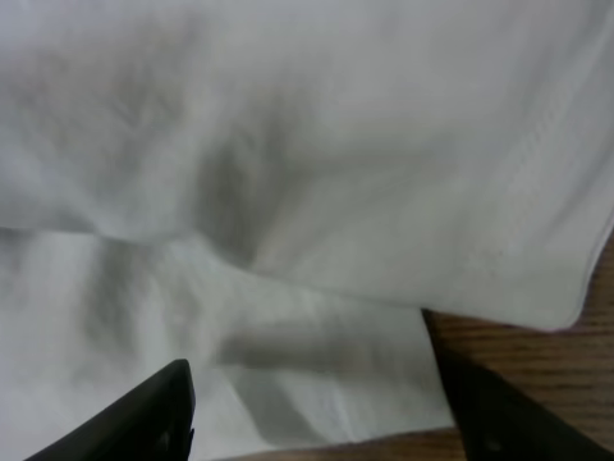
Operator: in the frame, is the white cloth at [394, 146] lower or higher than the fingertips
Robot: In the frame, the white cloth at [394, 146] appears higher than the fingertips.
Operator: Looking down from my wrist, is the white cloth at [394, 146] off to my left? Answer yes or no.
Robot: No
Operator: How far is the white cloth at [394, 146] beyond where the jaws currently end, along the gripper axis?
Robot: Something like 0.015 meters.
